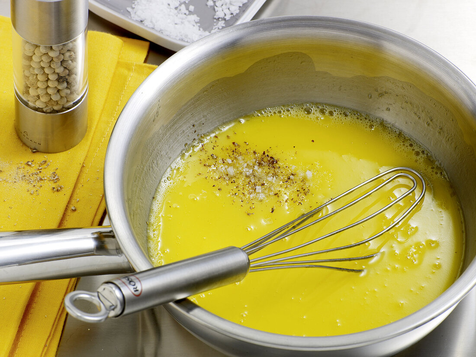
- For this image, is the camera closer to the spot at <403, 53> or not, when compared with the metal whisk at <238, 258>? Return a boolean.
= false
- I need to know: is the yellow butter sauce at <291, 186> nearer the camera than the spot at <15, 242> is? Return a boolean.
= false
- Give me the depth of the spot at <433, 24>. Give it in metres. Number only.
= 0.574
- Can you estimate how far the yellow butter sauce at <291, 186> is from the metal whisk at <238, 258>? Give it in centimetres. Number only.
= 11.8
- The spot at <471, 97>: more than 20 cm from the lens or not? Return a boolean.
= true
